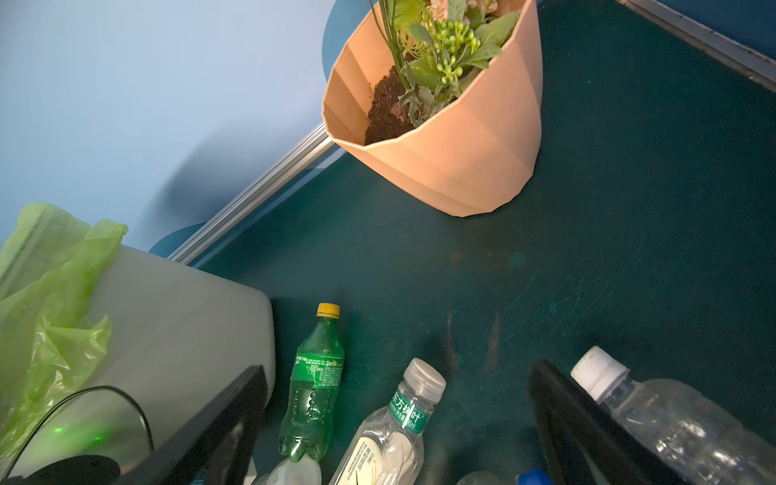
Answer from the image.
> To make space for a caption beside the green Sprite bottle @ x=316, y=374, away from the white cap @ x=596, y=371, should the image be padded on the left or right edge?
left
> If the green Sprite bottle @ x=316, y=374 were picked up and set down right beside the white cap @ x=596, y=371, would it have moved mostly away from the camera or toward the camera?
toward the camera
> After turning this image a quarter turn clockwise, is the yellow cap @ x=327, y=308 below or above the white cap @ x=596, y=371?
above
